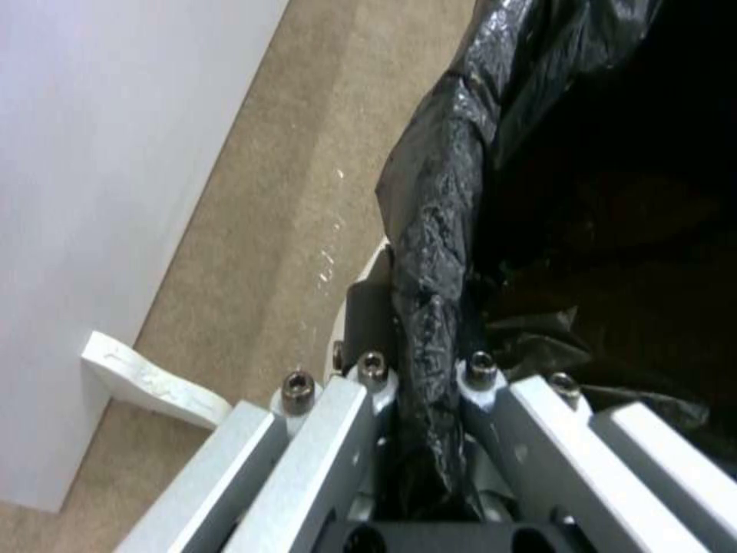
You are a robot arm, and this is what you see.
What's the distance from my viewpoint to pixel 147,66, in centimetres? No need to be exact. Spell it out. thirty-seven centimetres
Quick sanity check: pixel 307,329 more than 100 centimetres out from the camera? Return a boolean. false
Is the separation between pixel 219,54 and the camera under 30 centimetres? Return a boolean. false
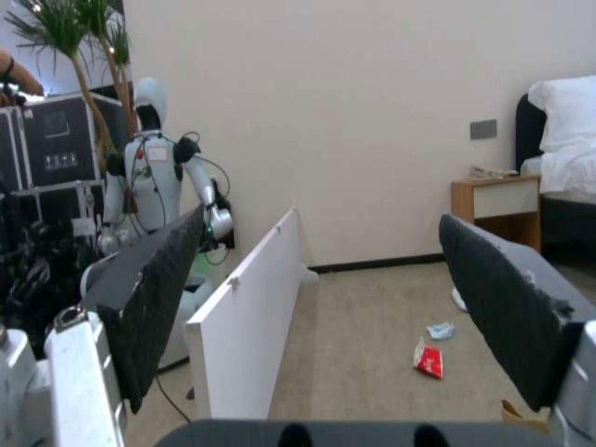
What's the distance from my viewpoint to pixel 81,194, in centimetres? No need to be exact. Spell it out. two hundred fifty-five centimetres
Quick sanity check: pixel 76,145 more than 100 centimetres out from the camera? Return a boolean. true
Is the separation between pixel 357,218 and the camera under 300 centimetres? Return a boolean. true
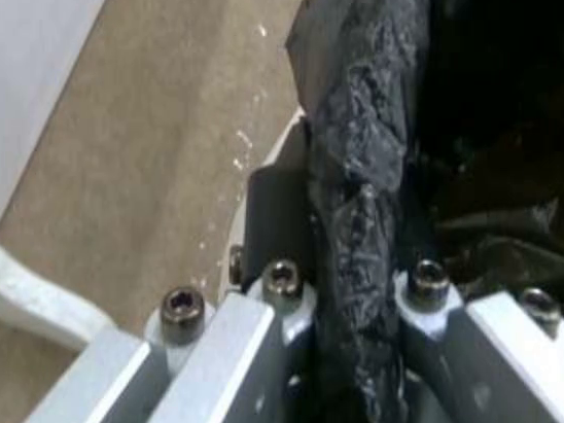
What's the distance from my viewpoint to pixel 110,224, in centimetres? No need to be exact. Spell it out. fifty-two centimetres
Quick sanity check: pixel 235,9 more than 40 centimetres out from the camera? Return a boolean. true
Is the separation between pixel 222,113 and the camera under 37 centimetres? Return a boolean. false
